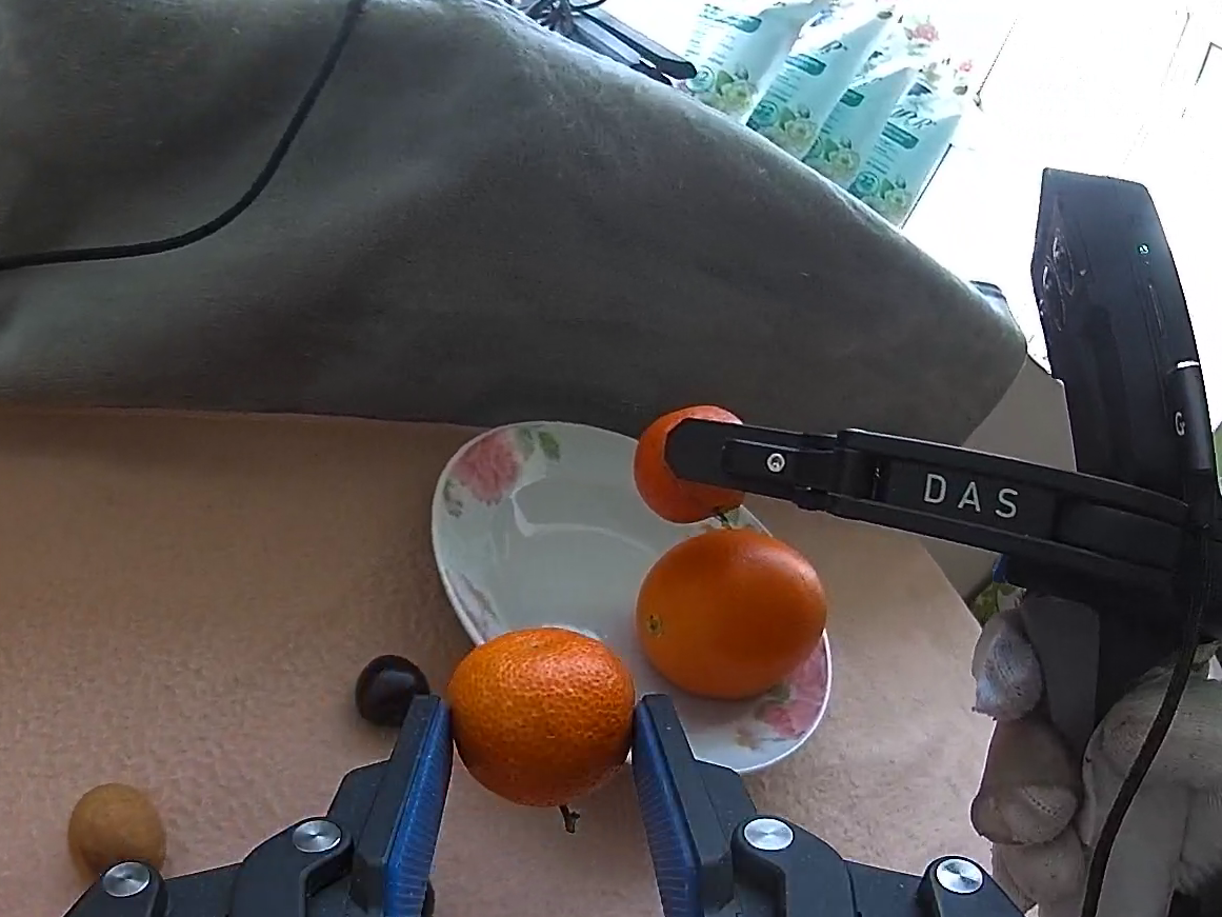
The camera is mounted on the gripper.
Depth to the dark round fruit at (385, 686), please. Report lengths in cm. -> Around 18.7cm.
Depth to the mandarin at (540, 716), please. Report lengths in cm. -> Around 10.6cm.
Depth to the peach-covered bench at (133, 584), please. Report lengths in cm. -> Around 18.6cm.
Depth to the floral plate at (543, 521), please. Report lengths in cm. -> Around 27.9cm.
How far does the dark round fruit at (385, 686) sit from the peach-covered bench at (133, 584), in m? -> I'd say 0.095m.
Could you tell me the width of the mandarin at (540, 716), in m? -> About 0.034m, judging by the image.
